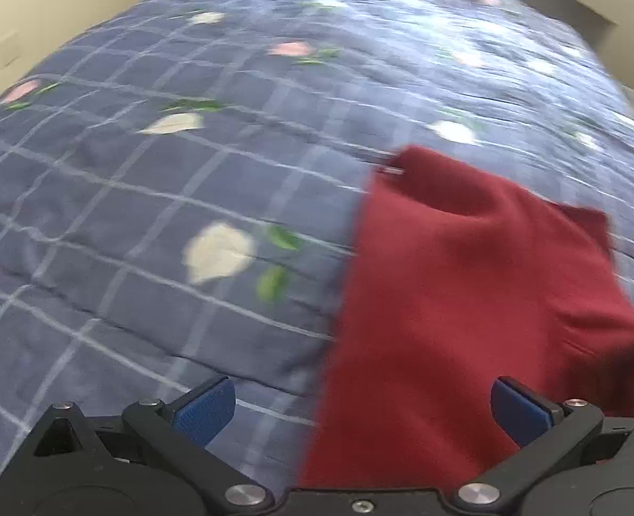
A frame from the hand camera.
the spot at pixel x=235, y=332 depth estimate: 23.6 centimetres.
range to the small dark red garment located at x=465, y=301: 21.5 centimetres.
the spot at pixel x=483, y=89 depth from viewpoint: 49.7 centimetres.
